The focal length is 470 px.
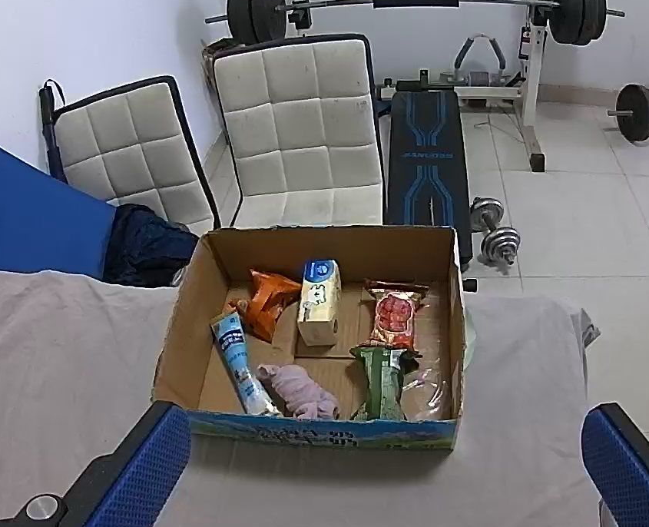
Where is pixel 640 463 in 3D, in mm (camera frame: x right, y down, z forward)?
(62, 41, 74)

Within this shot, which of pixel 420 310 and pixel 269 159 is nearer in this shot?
pixel 420 310

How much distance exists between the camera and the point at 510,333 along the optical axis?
56.5 cm

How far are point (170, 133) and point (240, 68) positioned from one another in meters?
0.228

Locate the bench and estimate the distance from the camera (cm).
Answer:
(428,156), 164.2 cm

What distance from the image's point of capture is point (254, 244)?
0.618 m

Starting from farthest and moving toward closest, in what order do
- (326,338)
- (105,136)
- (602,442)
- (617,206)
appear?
(617,206)
(105,136)
(326,338)
(602,442)

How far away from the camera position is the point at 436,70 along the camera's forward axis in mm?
2001

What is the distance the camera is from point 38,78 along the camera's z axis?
97.0 centimetres

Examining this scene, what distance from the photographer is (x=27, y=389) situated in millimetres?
609

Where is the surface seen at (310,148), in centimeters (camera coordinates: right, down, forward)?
(-3.8, -28.7, 117.2)

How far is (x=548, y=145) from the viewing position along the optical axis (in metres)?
1.861

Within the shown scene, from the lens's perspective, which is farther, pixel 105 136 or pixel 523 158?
pixel 523 158

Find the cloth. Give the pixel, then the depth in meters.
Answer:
(304, 389), 0.521 meters

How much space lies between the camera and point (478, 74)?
1968mm

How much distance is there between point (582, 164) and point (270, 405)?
176.5 centimetres

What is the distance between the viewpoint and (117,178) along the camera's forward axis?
1.144 meters

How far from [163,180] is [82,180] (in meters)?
0.227

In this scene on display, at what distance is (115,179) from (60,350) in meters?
0.623

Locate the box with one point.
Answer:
(450, 287)
